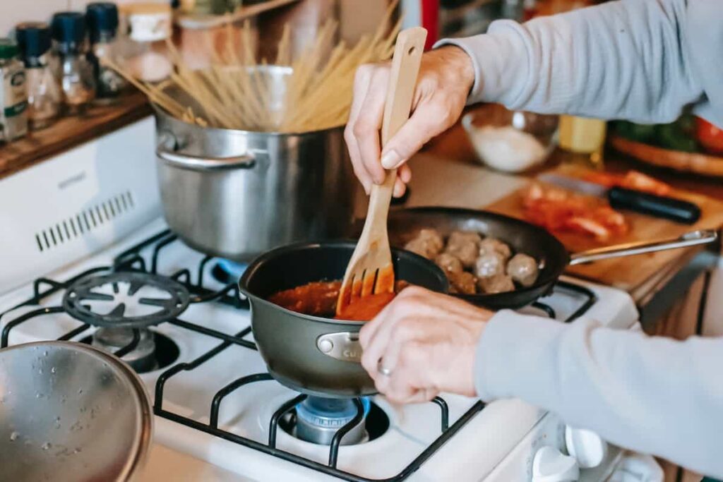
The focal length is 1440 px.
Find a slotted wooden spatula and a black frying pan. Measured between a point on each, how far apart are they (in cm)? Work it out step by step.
Slotted wooden spatula: at (375, 226), depth ≈ 138.5 cm
Black frying pan: at (518, 245), depth ≈ 164.1 cm
Offset in the image plane ≈ 16.7 cm
Depth offset = 164.1 − 138.5 = 25.6 cm
Distance = √(offset in the image plane² + depth offset²) = √(16.7² + 25.6²) = 30.6 cm
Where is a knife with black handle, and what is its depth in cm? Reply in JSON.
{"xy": [631, 199], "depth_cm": 187.9}
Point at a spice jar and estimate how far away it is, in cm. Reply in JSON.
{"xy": [39, 74], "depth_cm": 159.7}
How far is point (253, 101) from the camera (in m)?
1.636
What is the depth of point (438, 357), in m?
1.177
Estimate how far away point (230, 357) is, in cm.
148.1
